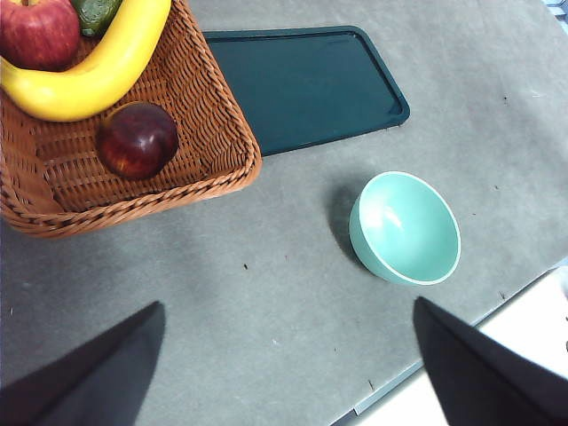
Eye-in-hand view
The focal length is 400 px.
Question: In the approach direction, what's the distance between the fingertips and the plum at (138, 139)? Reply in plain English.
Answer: Along the tool axis, the plum at (138, 139) sits beyond the tool tip by 20.7 centimeters.

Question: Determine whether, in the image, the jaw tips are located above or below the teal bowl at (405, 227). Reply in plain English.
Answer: In the image, the jaw tips are below the teal bowl at (405, 227).

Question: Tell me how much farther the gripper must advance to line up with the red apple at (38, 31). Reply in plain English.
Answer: In the pointing direction, the distance still to close between the jaws and the red apple at (38, 31) is 23.5 centimeters.

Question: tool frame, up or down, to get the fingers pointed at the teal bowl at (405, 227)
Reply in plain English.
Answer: To aim directly at the teal bowl at (405, 227), the end effector must shift, in its own frame, down.

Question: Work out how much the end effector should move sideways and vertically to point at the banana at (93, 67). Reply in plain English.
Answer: Aligning the claw with the banana at (93, 67) in the gripper frame takes 16.4 centimeters to the left and 6.7 centimeters up.

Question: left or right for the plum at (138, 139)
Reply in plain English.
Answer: In this image, the plum at (138, 139) sits on the gripper's left.

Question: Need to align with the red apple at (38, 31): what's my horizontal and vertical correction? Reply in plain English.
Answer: Along its own axes, the gripper should go toward the red apple at (38, 31) by 19.5 centimeters to the left and 9.4 centimeters up.

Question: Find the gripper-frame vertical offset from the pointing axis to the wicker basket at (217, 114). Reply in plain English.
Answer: The gripper's vertical error to the wicker basket at (217, 114), expressed in its own frame, is 2.6 centimeters up.

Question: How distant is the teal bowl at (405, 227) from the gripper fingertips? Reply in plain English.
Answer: The Euclidean distance from the gripper fingertips to the teal bowl at (405, 227) is 35.8 centimeters.

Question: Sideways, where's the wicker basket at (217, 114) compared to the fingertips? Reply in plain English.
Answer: The arm's lateral step to align the jaws with the wicker basket at (217, 114) is 6.8 centimeters to the left.

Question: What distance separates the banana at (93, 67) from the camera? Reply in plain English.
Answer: The range from the camera to the banana at (93, 67) is 33.6 centimeters.

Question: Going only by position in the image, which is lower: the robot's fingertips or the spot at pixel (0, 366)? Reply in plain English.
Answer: The spot at pixel (0, 366) is lower in the image.

